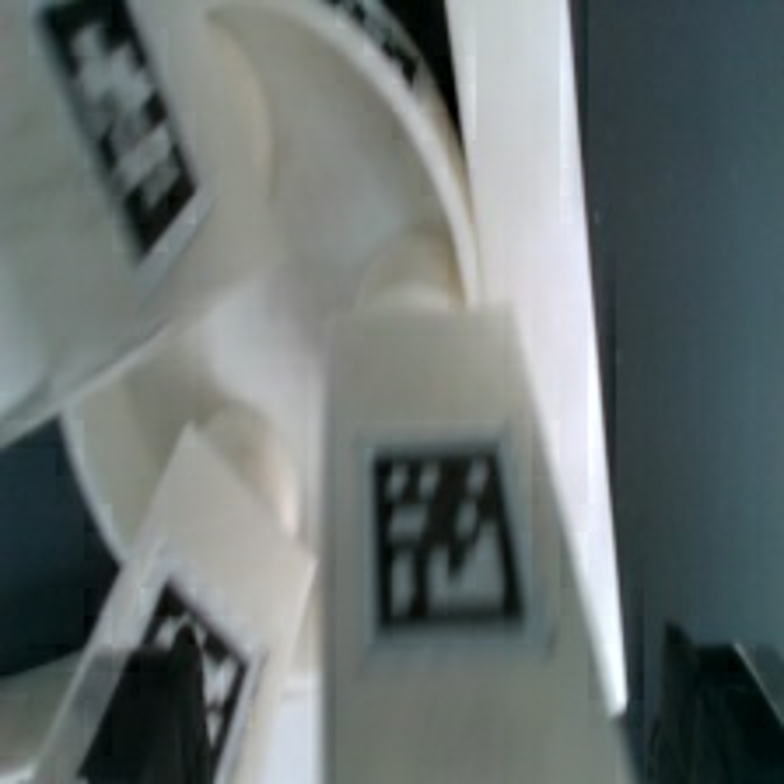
Question: How wide should I open the fingers to get around the square black-and-white tag at 446,558? Roughly is fine.
Answer: 20 mm

Question: Find the distance between the square black-and-white tag at 446,558 and the camera. Roughly is fine.
Answer: 76 mm

